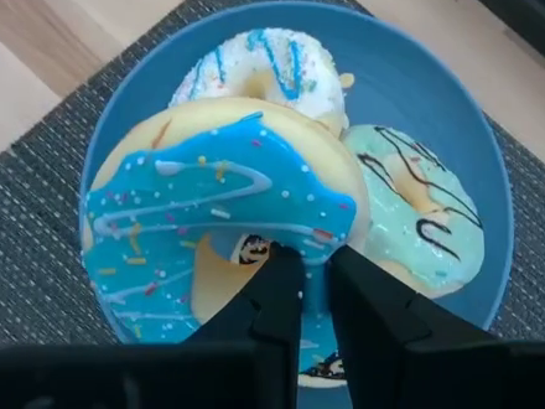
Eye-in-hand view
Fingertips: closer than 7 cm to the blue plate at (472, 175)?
no
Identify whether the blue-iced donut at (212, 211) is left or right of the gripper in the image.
left
